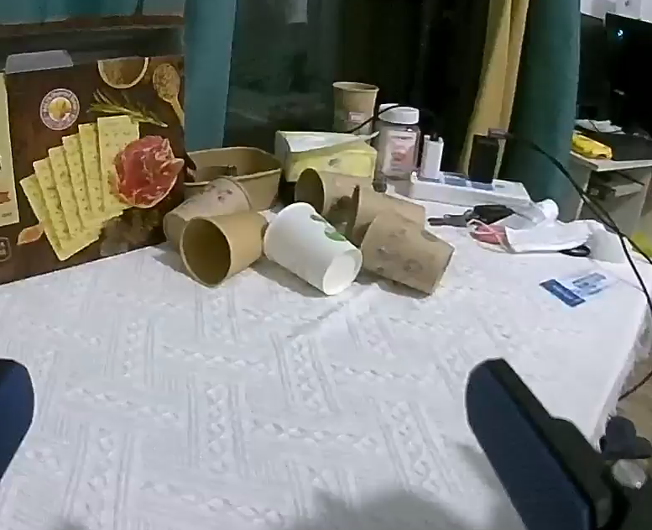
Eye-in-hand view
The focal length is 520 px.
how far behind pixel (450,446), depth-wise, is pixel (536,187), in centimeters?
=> 85.3 centimetres
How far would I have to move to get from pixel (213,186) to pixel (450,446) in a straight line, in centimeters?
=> 37.9 centimetres
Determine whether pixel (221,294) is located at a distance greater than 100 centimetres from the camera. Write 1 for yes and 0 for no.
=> 0
